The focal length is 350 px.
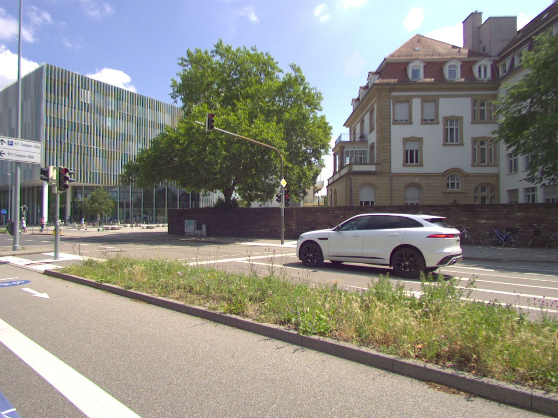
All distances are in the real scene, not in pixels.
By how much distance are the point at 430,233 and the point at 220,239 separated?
1950 cm

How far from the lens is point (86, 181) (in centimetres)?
6408

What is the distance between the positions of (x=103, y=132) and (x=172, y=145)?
168ft

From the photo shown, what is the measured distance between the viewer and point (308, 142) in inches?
1051

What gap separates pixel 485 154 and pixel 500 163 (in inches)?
63.4

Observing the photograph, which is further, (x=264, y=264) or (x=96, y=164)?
(x=96, y=164)

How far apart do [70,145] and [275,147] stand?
53.9 m

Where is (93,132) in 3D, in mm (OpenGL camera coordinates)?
(-36150, 14557, -65514)

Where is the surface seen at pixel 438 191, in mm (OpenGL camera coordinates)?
(16270, 1786, -36874)

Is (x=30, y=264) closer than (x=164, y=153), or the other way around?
(x=30, y=264)

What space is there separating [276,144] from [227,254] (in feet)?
33.9

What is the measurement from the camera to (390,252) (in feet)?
30.5

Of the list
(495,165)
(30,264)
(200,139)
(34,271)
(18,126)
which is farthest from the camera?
(18,126)

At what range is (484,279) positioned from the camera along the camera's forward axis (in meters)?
8.87

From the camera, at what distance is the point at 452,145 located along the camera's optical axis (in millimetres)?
37154

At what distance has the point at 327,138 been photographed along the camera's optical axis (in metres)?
29.4

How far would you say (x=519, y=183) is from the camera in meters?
33.8

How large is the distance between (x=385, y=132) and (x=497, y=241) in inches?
792

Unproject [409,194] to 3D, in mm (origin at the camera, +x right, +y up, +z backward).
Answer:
(13541, 1516, -37278)

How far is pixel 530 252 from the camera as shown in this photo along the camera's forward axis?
1613 cm

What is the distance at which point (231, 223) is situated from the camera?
93.5 ft

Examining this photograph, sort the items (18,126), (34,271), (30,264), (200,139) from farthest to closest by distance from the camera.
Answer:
(18,126) → (200,139) → (30,264) → (34,271)

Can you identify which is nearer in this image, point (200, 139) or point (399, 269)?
point (399, 269)
